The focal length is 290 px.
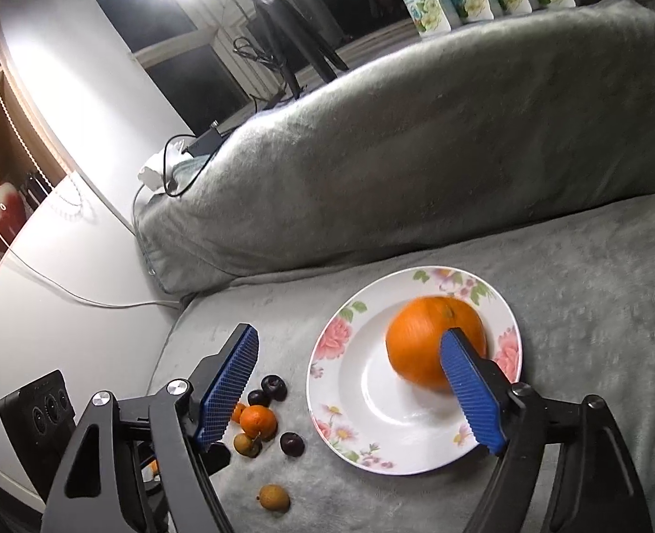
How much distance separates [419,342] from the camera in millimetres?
179

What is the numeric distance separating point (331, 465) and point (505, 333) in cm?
17.9

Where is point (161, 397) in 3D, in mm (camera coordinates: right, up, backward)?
(-50, -39, -69)

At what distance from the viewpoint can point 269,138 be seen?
0.262 meters

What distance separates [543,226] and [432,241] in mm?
126

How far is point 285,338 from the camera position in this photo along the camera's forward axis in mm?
345

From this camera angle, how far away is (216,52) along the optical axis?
0.786 meters

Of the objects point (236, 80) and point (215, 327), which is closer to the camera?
point (215, 327)

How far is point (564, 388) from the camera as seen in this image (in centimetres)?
13.8

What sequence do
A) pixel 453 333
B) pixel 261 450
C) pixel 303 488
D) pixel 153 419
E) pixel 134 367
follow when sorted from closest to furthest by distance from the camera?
1. pixel 153 419
2. pixel 453 333
3. pixel 303 488
4. pixel 261 450
5. pixel 134 367

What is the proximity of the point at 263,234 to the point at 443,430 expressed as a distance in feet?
0.970

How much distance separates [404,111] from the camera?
0.206 metres

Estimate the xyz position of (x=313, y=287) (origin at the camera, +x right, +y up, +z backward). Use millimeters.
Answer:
(-18, -27, -376)

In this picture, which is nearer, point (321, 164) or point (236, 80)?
point (321, 164)

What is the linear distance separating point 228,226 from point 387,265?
21.1 cm

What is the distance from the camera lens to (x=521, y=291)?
20.8cm

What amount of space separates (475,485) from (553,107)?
0.295 meters

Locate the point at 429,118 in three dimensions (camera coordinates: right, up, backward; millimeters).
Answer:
(83, 122, -204)

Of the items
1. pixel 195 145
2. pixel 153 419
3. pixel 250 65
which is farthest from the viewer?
pixel 250 65

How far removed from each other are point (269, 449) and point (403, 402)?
150mm

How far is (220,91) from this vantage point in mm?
858

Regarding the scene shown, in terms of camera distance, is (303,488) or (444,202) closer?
(303,488)

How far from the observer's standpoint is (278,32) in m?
0.281
